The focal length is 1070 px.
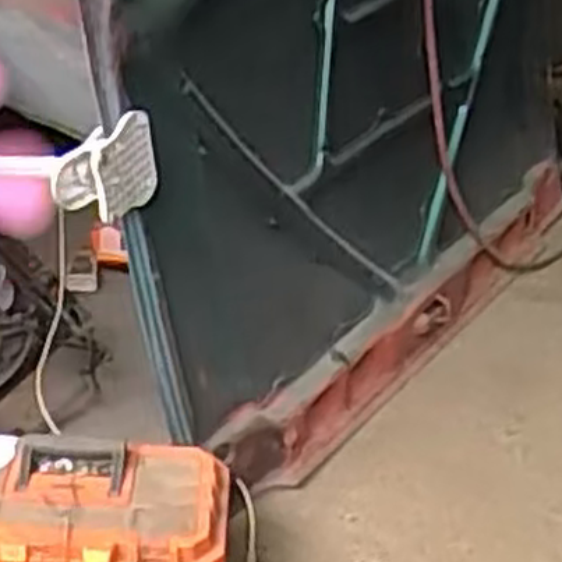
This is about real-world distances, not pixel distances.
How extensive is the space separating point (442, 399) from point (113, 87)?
0.885 meters

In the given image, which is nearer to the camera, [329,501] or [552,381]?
[329,501]

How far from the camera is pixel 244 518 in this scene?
1548mm

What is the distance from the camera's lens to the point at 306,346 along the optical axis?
1739 millimetres

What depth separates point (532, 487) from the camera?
1719 millimetres

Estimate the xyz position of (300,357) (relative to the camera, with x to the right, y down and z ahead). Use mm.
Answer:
(31, 123, 1735)

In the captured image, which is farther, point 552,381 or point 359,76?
point 552,381

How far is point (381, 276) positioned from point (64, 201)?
74.4cm

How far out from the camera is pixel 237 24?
153.1 cm

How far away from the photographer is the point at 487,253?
2.137m

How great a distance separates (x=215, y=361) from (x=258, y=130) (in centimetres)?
36.0

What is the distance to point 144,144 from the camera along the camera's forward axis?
1.275m

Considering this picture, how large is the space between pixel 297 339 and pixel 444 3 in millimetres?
682

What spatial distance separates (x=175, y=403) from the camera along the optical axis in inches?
58.79

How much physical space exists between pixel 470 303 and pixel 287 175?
0.603 meters

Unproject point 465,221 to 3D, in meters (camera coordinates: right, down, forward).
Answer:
(0.354, -0.116, 2.089)

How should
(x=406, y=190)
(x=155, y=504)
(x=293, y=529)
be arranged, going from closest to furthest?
(x=155, y=504)
(x=293, y=529)
(x=406, y=190)

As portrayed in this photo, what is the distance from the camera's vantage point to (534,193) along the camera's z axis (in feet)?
7.523

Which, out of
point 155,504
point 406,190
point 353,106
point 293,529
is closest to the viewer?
point 155,504

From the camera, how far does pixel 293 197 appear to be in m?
1.614

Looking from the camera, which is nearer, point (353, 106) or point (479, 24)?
point (353, 106)

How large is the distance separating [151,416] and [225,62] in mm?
597

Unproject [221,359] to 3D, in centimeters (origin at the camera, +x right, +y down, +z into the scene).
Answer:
(-9.3, 12.1, 165.8)
